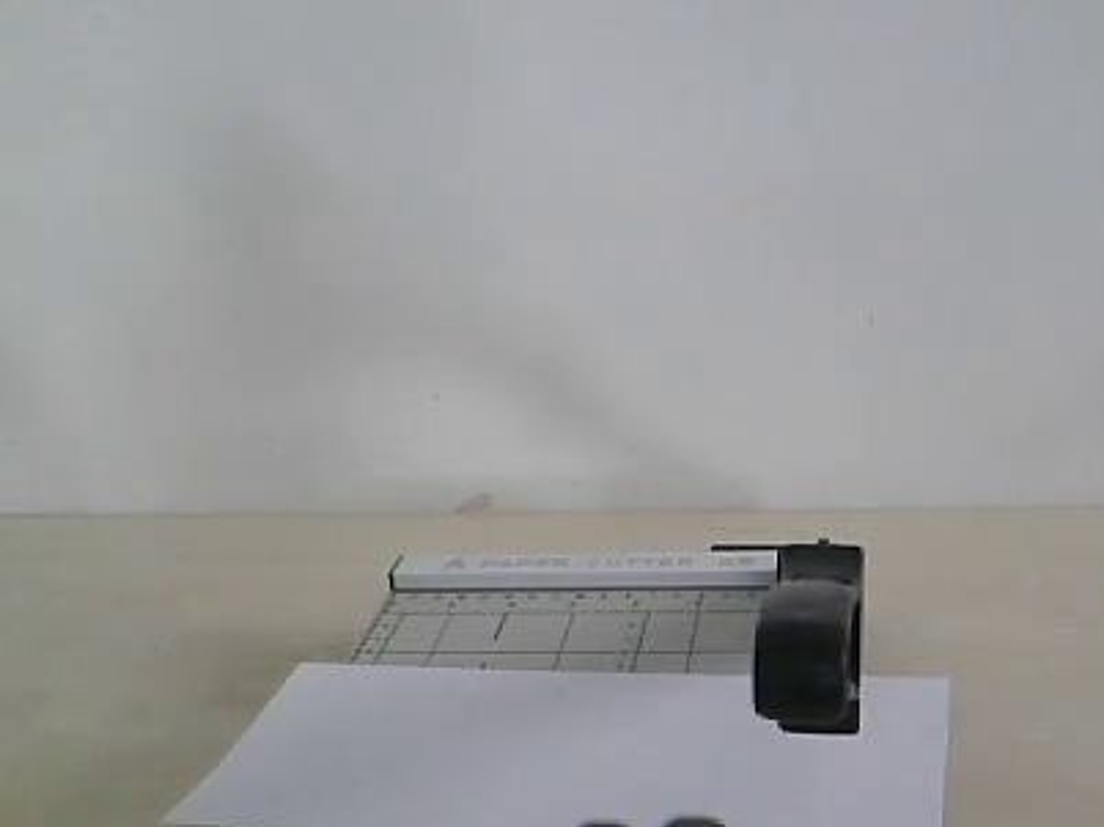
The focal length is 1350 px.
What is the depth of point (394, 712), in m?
0.484
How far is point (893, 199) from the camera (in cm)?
62.9
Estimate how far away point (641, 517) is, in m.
0.717
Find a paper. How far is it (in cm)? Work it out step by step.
Location: (443, 762)
Edge pixels: (238, 746), (946, 780)
Size in pixels = √((946 − 238)² + (780 − 746)²) = 709 px
True size ≈ 24.0 cm
Depth = focal length × true size ÷ size in pixels = 1350 × 24.0 ÷ 709 = 45.7 cm
